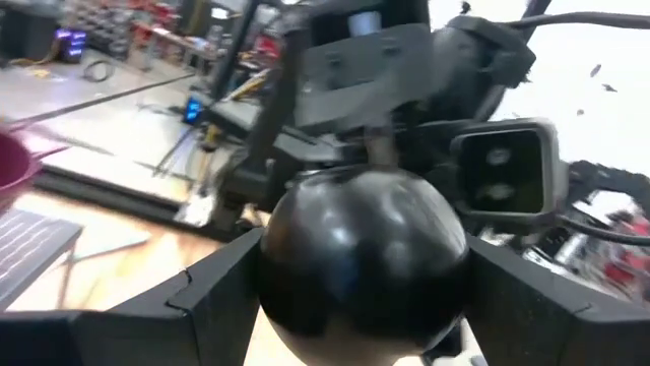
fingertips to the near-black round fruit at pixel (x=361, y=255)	3.5 centimetres
